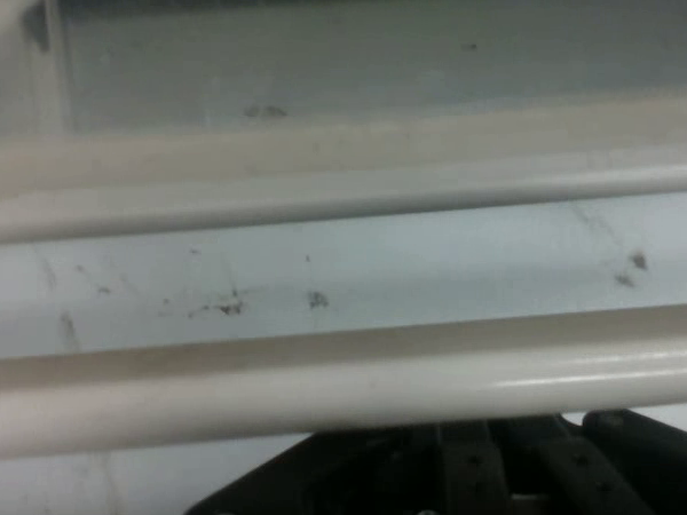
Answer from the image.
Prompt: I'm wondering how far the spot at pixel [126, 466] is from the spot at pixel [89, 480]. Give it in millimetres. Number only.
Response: 14

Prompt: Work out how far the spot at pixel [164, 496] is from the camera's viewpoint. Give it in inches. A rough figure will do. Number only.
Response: 10

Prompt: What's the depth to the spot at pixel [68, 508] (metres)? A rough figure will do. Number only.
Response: 0.25

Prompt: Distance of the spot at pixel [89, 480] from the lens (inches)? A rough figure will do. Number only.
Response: 10

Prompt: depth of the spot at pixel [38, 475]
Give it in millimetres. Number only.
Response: 254

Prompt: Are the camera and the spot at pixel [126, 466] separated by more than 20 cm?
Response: Yes

